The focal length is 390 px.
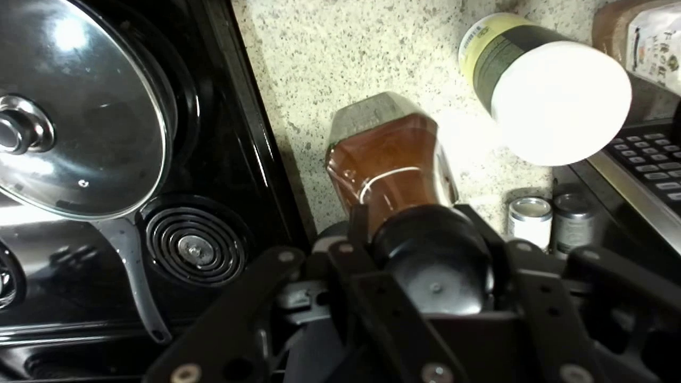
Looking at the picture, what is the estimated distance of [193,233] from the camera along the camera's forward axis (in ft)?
1.82

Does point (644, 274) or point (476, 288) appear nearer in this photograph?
point (644, 274)

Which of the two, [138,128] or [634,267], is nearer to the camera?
[634,267]

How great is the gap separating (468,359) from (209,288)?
58.7cm

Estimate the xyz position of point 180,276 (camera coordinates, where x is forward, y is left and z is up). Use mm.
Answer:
(597, 249, -129)

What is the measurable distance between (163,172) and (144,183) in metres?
0.05

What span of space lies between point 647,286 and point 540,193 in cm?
47.1

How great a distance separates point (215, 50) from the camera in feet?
1.40

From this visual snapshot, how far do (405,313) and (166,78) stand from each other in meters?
0.44

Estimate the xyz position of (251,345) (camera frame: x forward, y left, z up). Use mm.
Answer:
(91, 21, -36)

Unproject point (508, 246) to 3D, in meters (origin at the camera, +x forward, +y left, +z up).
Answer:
(0.136, -0.058, -0.019)

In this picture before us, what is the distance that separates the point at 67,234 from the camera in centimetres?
61.3

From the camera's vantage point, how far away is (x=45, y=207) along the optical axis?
48.4cm

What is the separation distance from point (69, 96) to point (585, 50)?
496 mm

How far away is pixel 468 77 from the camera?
402mm

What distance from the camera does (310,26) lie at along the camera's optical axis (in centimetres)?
45.7

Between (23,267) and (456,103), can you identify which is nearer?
(456,103)

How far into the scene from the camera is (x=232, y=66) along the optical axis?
0.45 m

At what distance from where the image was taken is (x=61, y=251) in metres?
0.63

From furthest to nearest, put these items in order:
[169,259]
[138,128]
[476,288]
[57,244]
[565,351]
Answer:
[57,244]
[169,259]
[138,128]
[476,288]
[565,351]

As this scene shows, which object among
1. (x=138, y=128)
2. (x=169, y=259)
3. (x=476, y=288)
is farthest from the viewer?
(x=169, y=259)

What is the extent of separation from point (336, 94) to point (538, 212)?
305 millimetres

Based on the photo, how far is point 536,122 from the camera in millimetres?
283
